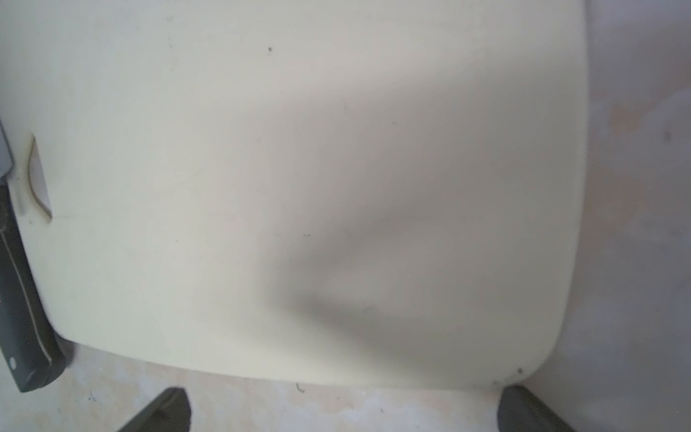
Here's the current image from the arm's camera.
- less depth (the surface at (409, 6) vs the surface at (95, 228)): surface at (409, 6)
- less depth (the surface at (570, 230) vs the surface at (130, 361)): surface at (570, 230)
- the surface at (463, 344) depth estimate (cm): 9.8
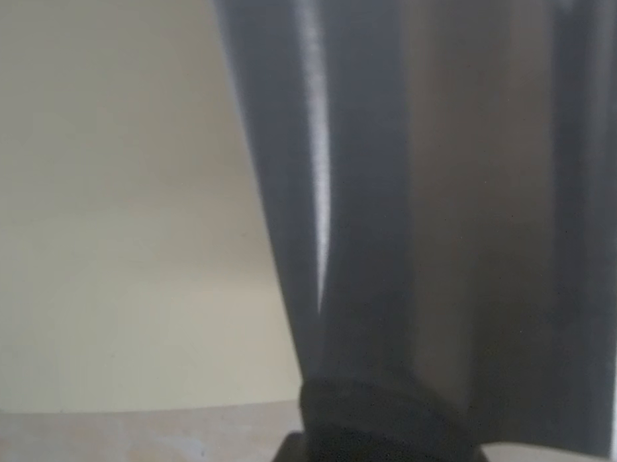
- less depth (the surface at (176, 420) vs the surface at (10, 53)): surface at (10, 53)
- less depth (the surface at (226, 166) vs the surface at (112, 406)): surface at (226, 166)
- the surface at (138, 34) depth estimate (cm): 10.1
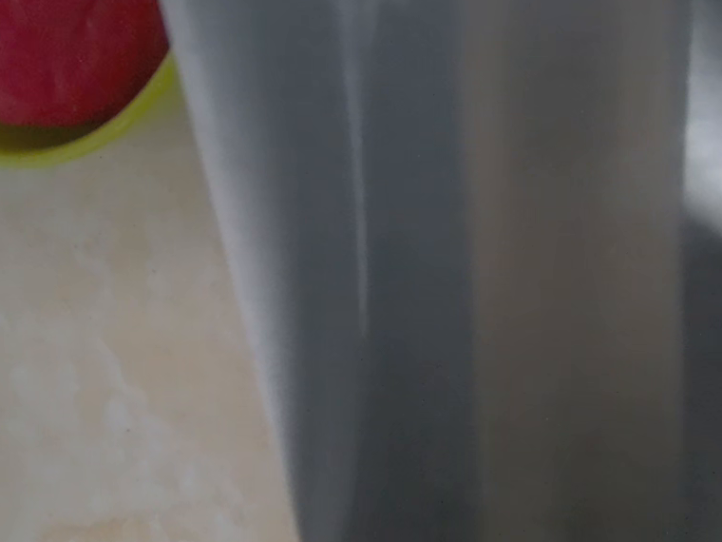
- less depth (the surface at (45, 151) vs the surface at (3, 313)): surface at (45, 151)
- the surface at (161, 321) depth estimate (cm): 21.0
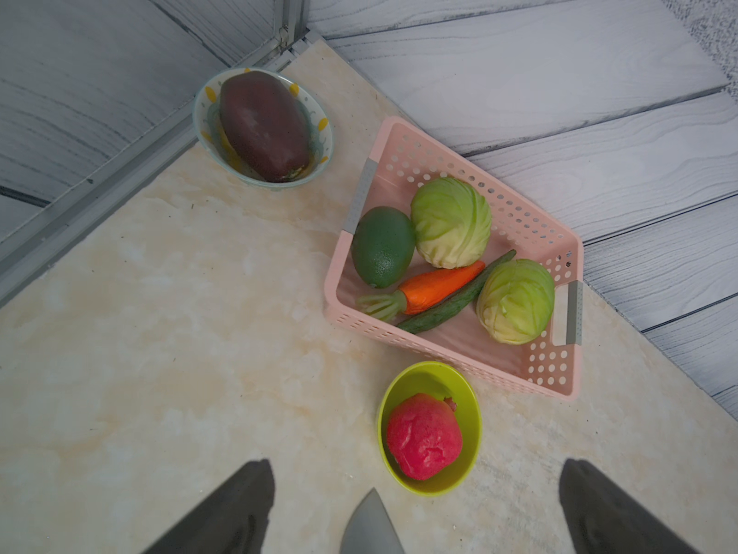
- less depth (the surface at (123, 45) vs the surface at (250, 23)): surface at (123, 45)
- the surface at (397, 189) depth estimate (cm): 39.7
